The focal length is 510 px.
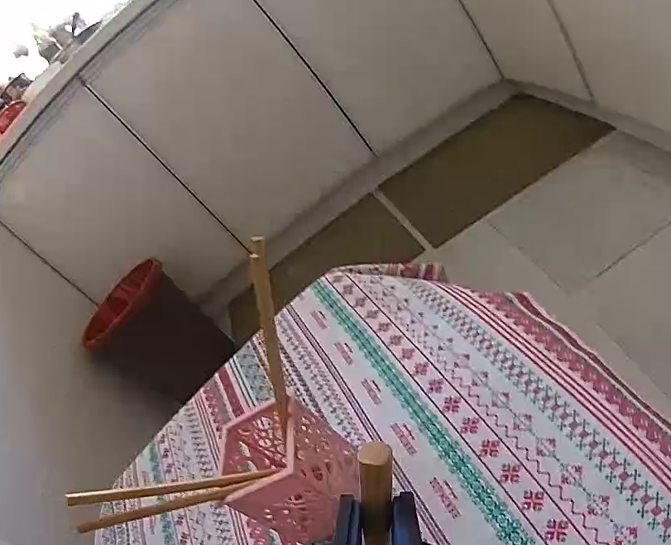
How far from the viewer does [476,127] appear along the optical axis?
130.0 centimetres

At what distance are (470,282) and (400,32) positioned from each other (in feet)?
2.19

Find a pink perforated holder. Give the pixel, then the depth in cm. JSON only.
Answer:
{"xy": [287, 474], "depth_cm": 31.6}

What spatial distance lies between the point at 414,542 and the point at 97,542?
68.3 centimetres

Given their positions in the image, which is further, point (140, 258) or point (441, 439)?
point (140, 258)

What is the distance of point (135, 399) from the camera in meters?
1.17

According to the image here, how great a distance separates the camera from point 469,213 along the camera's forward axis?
1.06m

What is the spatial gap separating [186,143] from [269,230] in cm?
32.1

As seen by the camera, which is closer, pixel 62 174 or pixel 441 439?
pixel 441 439

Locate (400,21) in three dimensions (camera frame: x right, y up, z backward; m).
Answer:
(0.140, 0.623, -1.139)

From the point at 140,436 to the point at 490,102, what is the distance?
121.9cm

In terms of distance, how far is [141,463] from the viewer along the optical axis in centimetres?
63.5

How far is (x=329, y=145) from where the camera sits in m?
1.26

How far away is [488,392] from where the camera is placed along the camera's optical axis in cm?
39.0

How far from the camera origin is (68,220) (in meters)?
1.17

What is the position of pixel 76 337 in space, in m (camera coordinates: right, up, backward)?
(-0.630, -0.126, -1.123)

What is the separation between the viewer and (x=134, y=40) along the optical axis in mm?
1024

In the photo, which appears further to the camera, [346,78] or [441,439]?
[346,78]
